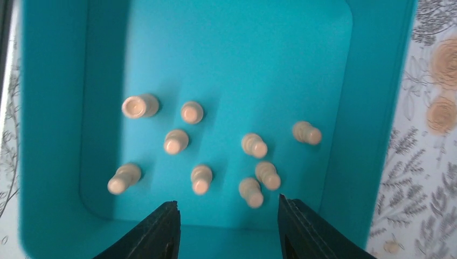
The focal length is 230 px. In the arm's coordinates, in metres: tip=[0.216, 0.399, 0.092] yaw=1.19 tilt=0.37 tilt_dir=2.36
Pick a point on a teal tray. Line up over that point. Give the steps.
Teal tray: at (279, 63)
Where the gripper would land: (219, 166)
Error right in the image ≈ 0.044 m
Error up in the image ≈ 0.075 m
Image right, in the arm's axes = (cos(yaw), sin(yaw)) = (cos(1.19), sin(1.19)) = (0.372, 0.928)
Image up, in the arm's axes = (-sin(yaw), cos(yaw)) = (-0.928, 0.372)
Move = error right * image right + error up * image up = 0.044 * (0.372, 0.928) + 0.075 * (-0.928, 0.372) = (-0.053, 0.069) m
Target = tip + move = (0.216, 0.399) + (-0.053, 0.069) = (0.163, 0.468) m
Length of the move = sqrt((-0.053)^2 + 0.069^2) = 0.087 m
Lined up to begin with (within 0.02 m)? 0.087 >= 0.02, so no
